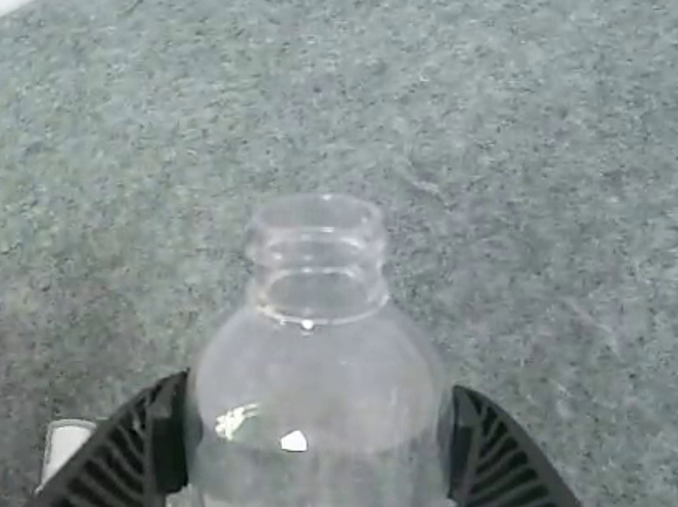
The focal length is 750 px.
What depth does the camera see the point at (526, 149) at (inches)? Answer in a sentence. Seen from the camera, the point at (526, 149) lies at a depth of 14.4 in.
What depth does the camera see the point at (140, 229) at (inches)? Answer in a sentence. Seen from the camera, the point at (140, 229) lies at a depth of 14.7 in.
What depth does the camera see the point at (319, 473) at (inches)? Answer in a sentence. Seen from the camera, the point at (319, 473) lies at a depth of 4.9 in.
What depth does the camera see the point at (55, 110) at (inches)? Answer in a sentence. Seen from the camera, the point at (55, 110) lies at a depth of 16.7 in.
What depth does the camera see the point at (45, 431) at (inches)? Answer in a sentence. Seen from the camera, the point at (45, 431) lies at a depth of 12.8 in.
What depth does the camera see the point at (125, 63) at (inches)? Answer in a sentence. Seen from the camera, the point at (125, 63) lies at a depth of 17.0 in.
